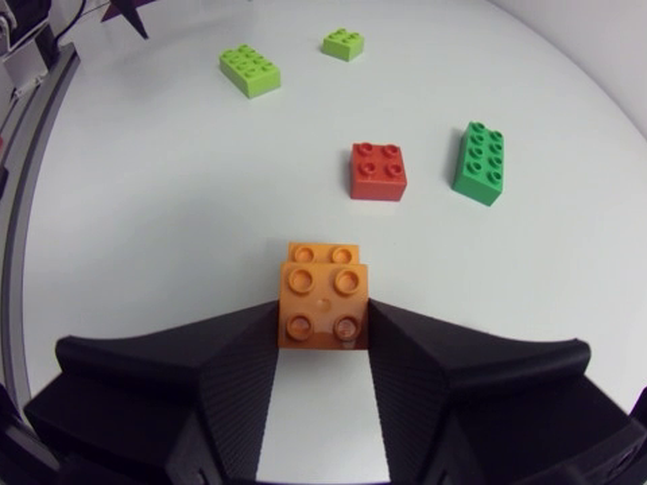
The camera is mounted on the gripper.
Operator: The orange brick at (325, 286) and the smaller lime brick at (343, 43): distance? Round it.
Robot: around 25 cm
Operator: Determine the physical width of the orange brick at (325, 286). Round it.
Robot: around 3 cm
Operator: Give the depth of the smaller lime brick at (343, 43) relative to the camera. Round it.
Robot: around 26 cm
